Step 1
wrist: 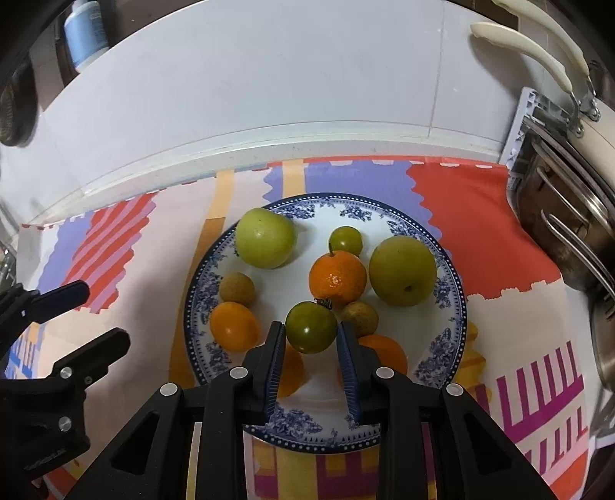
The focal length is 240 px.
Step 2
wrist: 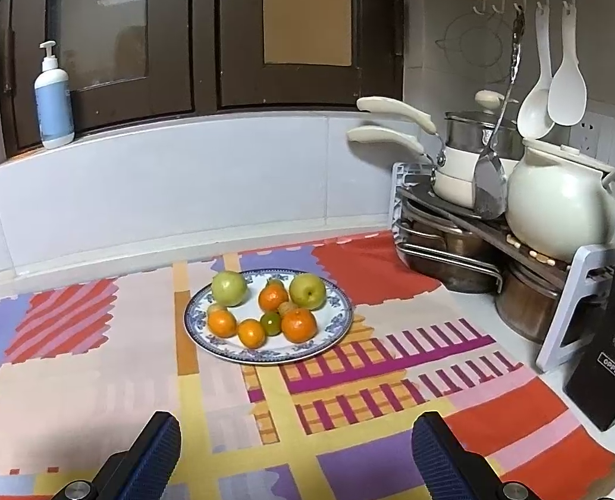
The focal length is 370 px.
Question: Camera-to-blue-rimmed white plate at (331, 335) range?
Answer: 16.9 in or so.

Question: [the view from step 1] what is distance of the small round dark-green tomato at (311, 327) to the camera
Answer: Approximately 4.5 in.

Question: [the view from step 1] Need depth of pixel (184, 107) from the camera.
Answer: About 8.3 in from the camera.

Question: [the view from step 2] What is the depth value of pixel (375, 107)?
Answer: Close to 21.6 in.

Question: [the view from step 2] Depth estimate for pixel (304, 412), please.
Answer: It's about 13.0 in away.

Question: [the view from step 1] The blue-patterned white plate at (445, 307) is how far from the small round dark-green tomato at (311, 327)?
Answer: Roughly 4.3 in in a straight line.

